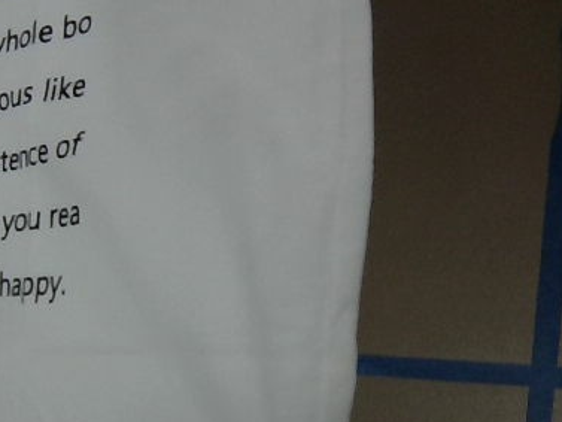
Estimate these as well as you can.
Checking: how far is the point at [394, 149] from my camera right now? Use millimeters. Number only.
282

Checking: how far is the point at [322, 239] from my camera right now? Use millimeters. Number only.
196

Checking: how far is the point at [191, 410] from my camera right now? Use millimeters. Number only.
194

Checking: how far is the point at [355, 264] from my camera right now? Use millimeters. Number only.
196

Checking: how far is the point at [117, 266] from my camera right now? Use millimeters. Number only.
209

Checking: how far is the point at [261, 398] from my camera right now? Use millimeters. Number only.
184

